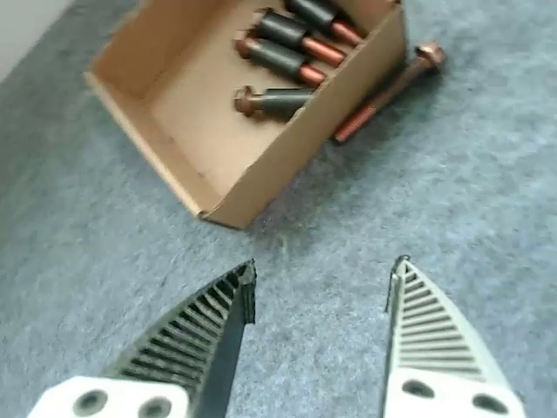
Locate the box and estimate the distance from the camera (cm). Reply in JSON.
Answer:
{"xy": [305, 144], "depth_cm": 22.8}

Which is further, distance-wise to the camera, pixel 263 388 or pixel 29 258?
pixel 29 258

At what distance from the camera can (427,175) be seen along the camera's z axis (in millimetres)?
218

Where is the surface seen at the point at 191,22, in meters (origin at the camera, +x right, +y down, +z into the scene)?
(-0.066, -0.140, 0.297)

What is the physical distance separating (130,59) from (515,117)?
252 mm

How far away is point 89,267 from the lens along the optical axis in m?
0.304

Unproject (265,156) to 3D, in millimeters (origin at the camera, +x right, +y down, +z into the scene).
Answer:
(-7, -28, 209)

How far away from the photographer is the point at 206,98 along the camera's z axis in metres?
0.289

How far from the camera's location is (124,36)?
0.273m

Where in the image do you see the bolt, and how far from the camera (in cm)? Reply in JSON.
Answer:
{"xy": [387, 92], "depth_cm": 22.9}

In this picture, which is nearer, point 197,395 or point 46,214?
point 197,395

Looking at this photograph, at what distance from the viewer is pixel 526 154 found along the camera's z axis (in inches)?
7.90

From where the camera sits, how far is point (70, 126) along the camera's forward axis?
34.6 cm

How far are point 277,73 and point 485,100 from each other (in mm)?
130

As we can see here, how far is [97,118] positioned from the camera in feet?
1.097

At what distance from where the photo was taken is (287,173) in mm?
240

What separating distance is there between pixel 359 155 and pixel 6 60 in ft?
1.222

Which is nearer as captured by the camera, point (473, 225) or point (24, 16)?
point (473, 225)

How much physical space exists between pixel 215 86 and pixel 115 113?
7.4 cm
